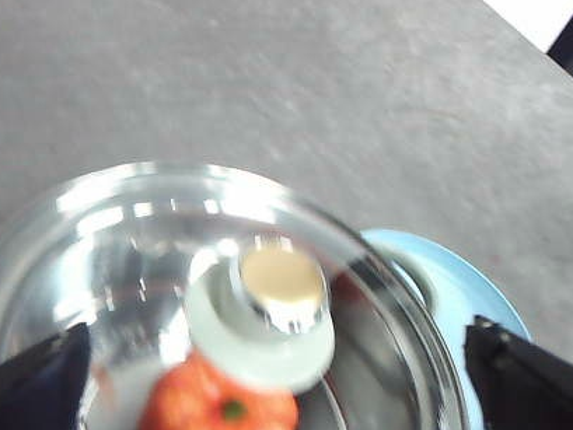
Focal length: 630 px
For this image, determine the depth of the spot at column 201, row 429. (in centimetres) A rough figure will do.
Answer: 31 cm
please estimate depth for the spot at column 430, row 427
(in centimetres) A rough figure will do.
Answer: 33 cm
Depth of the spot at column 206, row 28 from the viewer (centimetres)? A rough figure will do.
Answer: 75 cm
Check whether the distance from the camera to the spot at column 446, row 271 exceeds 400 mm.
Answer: yes
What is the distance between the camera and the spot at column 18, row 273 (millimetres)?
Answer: 296 mm
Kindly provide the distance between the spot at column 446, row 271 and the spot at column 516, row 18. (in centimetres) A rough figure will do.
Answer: 108 cm
